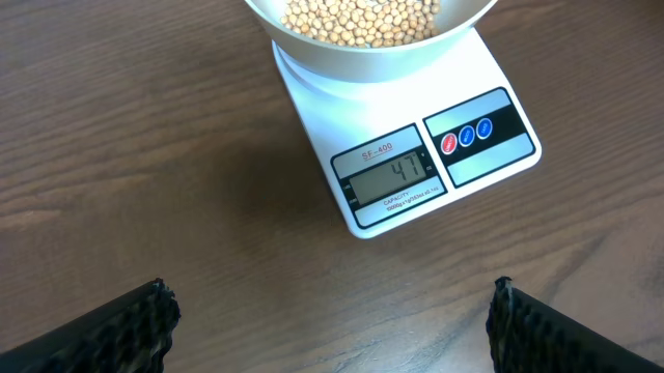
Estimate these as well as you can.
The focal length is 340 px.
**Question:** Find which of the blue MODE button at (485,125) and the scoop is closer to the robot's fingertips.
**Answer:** It would be the scoop.

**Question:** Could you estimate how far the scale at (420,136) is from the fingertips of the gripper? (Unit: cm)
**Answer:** About 17.2 cm.

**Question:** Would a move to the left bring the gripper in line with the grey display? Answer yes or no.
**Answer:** No.

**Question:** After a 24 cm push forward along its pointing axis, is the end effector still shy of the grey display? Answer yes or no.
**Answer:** No.

